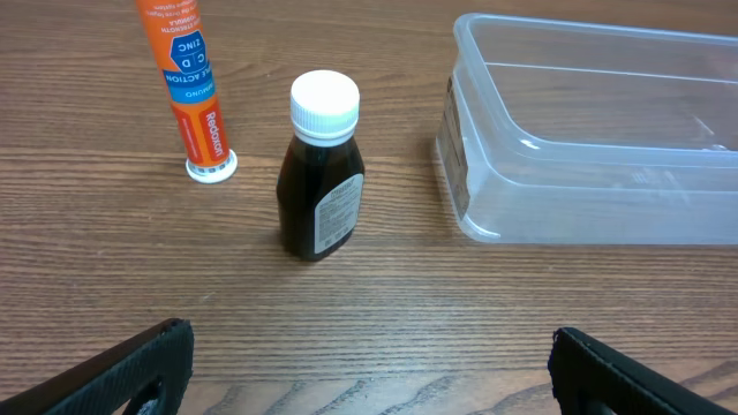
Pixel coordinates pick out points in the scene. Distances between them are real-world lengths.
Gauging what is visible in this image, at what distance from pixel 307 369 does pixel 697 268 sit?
0.926ft

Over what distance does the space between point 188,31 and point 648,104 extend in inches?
13.76

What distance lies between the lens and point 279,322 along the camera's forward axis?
0.206m

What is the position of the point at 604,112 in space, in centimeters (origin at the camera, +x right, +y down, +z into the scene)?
(20.1, -8.3, 32.0)

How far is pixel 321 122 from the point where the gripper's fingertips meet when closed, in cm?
9.3

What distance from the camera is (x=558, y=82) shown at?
292 mm

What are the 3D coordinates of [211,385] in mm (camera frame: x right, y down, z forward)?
(-79, 87, 182)

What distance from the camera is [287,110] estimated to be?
1.038 feet

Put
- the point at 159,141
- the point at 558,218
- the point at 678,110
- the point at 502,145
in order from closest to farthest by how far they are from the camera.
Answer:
the point at 502,145, the point at 558,218, the point at 159,141, the point at 678,110

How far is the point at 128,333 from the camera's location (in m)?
0.192

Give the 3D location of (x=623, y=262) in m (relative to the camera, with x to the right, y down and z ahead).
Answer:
(0.178, 0.038, 0.263)

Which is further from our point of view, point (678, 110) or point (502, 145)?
point (678, 110)

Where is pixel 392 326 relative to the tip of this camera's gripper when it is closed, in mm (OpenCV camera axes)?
(13, 33, 117)

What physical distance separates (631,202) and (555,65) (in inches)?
4.66

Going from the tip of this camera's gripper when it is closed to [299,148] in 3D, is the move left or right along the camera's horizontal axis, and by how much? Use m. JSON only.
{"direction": "left", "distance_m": 0.032}

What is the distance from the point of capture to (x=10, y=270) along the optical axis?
0.204m

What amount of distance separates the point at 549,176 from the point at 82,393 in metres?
0.204

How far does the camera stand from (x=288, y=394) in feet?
0.604

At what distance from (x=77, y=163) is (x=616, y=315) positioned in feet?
1.219

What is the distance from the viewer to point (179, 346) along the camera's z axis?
3.51 inches

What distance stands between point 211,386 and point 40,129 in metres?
0.233

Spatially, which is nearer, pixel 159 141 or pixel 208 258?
pixel 208 258

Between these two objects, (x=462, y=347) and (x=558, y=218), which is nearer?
(x=462, y=347)

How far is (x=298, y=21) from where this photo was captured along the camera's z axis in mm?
412

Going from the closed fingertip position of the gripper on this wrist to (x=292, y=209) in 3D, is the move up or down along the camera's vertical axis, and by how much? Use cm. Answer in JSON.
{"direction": "up", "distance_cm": 3.3}

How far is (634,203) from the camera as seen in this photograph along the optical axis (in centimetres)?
22.6

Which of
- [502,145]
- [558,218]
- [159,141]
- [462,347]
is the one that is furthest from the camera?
[159,141]
